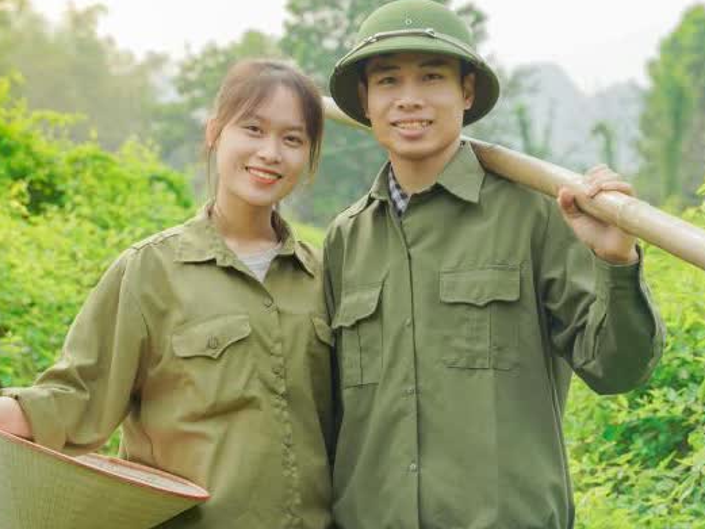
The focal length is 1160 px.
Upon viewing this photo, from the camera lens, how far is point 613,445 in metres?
4.49

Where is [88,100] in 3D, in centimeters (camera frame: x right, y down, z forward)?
(-958, -595, 4238)

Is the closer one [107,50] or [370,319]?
[370,319]

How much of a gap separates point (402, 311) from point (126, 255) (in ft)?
2.08

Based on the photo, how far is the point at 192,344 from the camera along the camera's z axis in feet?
8.25

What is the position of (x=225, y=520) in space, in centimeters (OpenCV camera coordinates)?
(-27, 54, 244)

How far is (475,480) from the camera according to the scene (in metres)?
2.41

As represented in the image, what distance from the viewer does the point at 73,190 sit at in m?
8.29

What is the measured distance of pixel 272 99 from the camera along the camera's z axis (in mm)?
2678

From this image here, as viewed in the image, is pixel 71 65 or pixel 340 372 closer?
pixel 340 372

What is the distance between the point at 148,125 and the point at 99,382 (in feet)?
154

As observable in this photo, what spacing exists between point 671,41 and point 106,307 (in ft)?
170

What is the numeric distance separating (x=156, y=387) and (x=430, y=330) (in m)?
0.62

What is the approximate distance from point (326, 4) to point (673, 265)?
4106 cm

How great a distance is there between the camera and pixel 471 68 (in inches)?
106

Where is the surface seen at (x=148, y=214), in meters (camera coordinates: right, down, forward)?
(-1.51, -0.37, 8.63)

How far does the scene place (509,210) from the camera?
8.43ft

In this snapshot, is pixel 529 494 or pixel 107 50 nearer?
pixel 529 494

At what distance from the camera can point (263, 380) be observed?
8.32ft

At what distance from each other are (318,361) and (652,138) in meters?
41.5

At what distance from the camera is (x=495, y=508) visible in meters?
2.38
